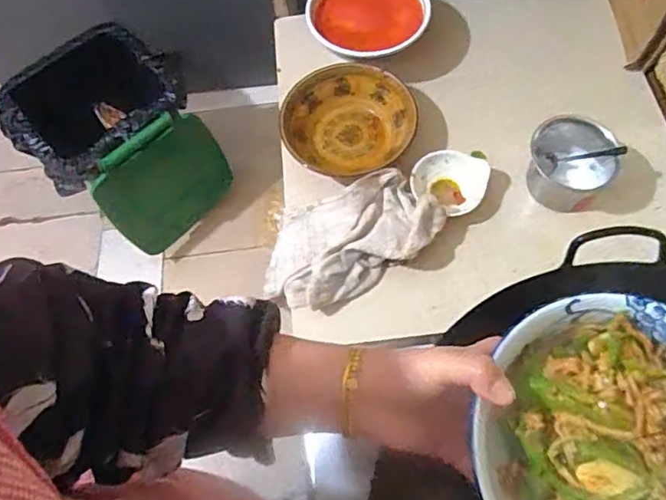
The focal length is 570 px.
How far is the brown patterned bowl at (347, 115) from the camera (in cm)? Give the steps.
Edge pixels: (278, 122), (417, 122)
Real span: about 21.8 cm
Apparent span = 417 - 278 = 139 px
Depth = focal length * real span / apparent span = 570 * 21.8 / 139 = 89.4 cm
